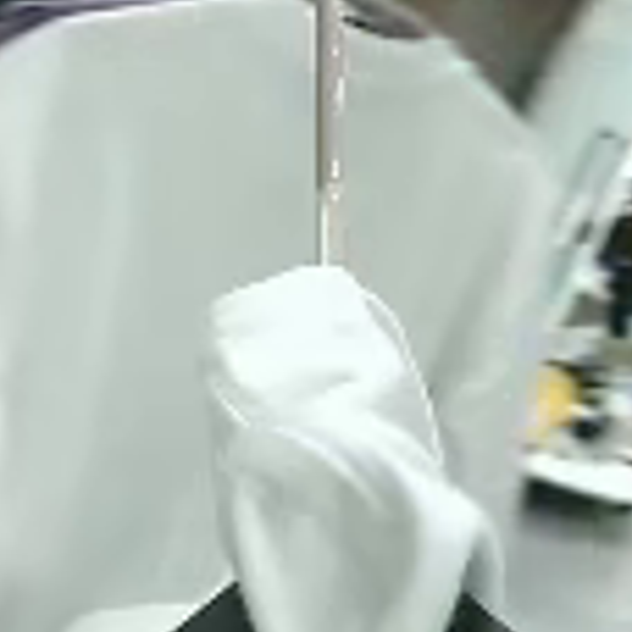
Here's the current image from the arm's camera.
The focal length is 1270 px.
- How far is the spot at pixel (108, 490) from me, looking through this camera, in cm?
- approx. 68.5 centimetres
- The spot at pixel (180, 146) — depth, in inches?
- approx. 27.5 inches
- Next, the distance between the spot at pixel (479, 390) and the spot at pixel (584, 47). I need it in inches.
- approx. 162.0 inches
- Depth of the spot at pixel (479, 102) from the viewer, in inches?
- approx. 31.1 inches
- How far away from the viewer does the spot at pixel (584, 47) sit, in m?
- approx. 4.710 metres
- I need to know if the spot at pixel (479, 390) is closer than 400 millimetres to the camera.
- no
